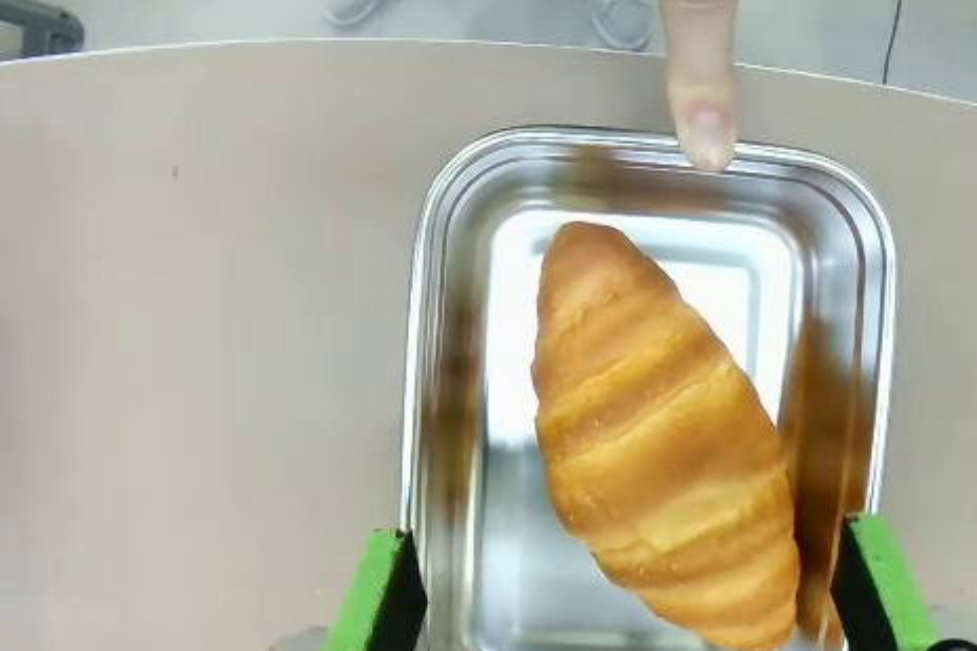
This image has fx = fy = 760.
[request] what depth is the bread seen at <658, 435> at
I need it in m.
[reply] Approx. 0.202m.
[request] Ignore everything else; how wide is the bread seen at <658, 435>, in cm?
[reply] Approx. 6.5cm.
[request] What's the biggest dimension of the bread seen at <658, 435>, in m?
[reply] Approx. 0.119m.
